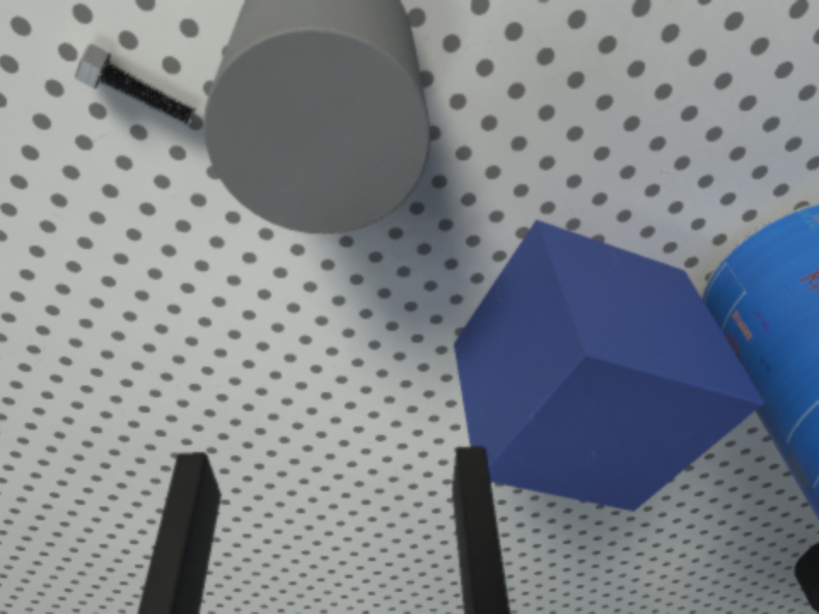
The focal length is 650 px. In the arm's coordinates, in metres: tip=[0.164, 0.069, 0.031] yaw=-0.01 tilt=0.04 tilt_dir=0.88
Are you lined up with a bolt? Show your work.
Bolt: at (127, 84)
Where the gripper would land: (340, 233)
Gap right in the image ≈ -0.051 m
Gap up in the image ≈ 0.052 m
Image right, in the arm's axes = (cos(yaw), sin(yaw)) = (cos(-0.01), sin(-0.01)) = (1.000, -0.010)
Image up, in the arm's axes = (-sin(yaw), cos(yaw)) = (0.010, 1.000)
Move = gap right × image right + gap up × image up = -0.051 × (1.000, -0.010) + 0.052 × (0.010, 1.000) = (-0.050, 0.053) m
Target = tip + move = (0.164, 0.069) + (-0.050, 0.053) = (0.114, 0.122) m
Distance to move = √((-0.050)² + 0.053²) = 0.073 m
Lined up (within 0.02 m)? 0.073 ≥ 0.02, so no
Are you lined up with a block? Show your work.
Block: at (596, 372)
Where the gripper would land: (340, 233)
Gap right in the image ≈ 0.065 m
Gap up in the image ≈ -0.003 m
Image right, in the arm's axes = (cos(yaw), sin(yaw)) = (cos(-0.01), sin(-0.01)) = (1.000, -0.010)
Image up, in the arm's axes = (-sin(yaw), cos(yaw)) = (0.010, 1.000)
Move = gap right × image right + gap up × image up = 0.065 × (1.000, -0.010) + (-0.003) × (0.010, 1.000) = (0.065, -0.004) m
Target = tip + move = (0.164, 0.069) + (0.065, -0.004) = (0.229, 0.065) m
Distance to move = √(0.065² + (-0.004)²) = 0.065 m
Lined up (within 0.02 m)? 0.065 ≥ 0.02, so no
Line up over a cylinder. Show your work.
Cylinder: at (319, 113)
Where the gripper would land: (340, 233)
Gap right in the image ≈ 0.000 m
Gap up in the image ≈ 0.063 m
Image right, in the arm's axes = (cos(yaw), sin(yaw)) = (cos(-0.01), sin(-0.01)) = (1.000, -0.010)
Image up, in the arm's axes = (-sin(yaw), cos(yaw)) = (0.010, 1.000)
Move = gap right × image right + gap up × image up = 0.000 × (1.000, -0.010) + 0.063 × (0.010, 1.000) = (0.001, 0.063) m
Target = tip + move = (0.164, 0.069) + (0.001, 0.063) = (0.165, 0.132) m
Distance to move = √(0.001² + 0.063²) = 0.063 m
Already lined up (within 0.02 m)? 0.063 ≥ 0.02, so no
